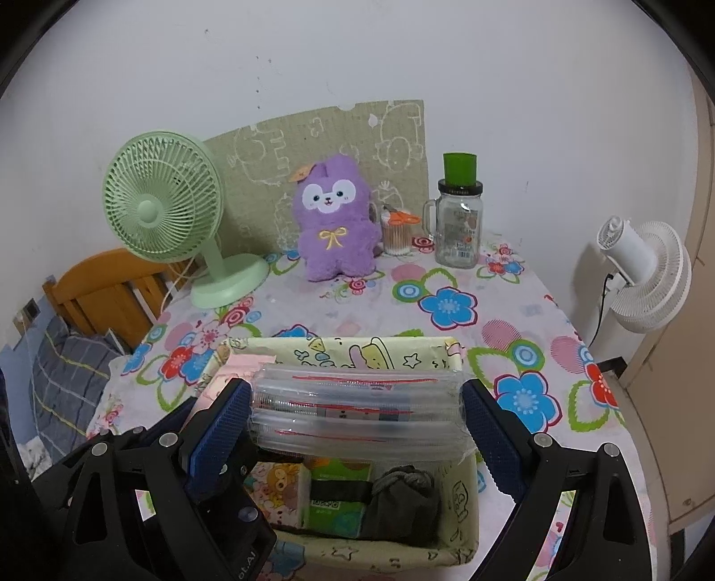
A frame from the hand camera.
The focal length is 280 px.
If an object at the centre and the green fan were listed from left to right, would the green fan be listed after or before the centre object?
before

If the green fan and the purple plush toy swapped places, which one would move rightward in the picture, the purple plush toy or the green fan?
the green fan

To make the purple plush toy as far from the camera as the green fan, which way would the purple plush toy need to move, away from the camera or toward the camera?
toward the camera

